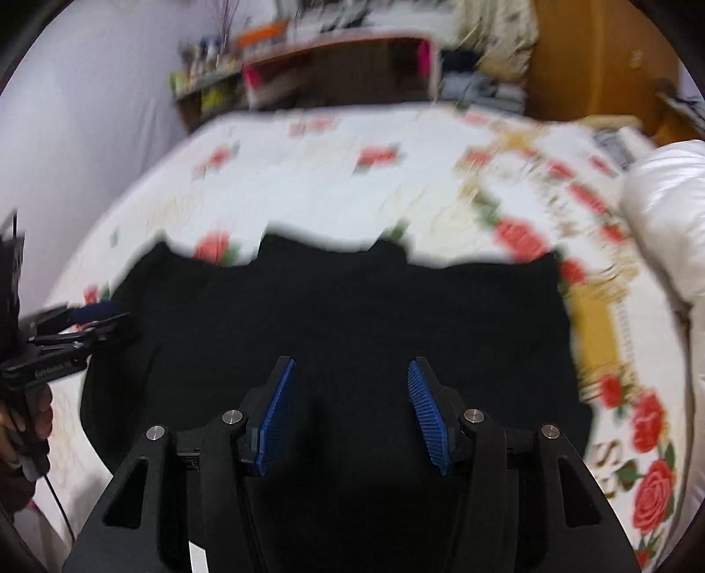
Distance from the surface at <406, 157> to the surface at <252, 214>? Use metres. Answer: 0.348 m
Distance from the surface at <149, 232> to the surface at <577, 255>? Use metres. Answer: 0.871 m
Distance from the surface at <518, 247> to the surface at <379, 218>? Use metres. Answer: 0.223 m
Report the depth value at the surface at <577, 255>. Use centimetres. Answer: 32.4 cm
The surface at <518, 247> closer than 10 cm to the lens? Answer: no
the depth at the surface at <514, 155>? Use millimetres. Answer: 517 mm
